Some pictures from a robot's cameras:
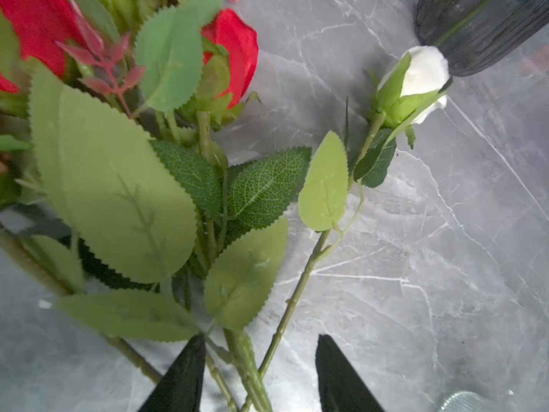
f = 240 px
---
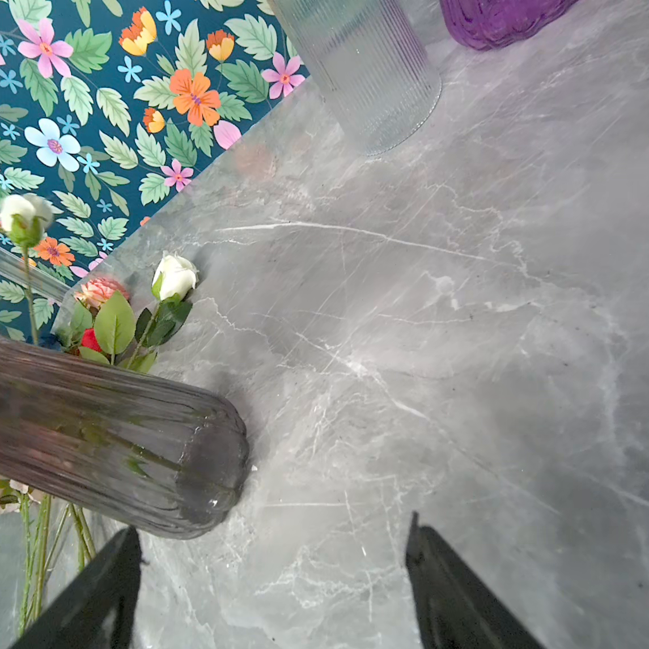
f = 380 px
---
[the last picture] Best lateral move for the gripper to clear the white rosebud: right.
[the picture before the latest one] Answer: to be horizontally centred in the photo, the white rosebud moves left.
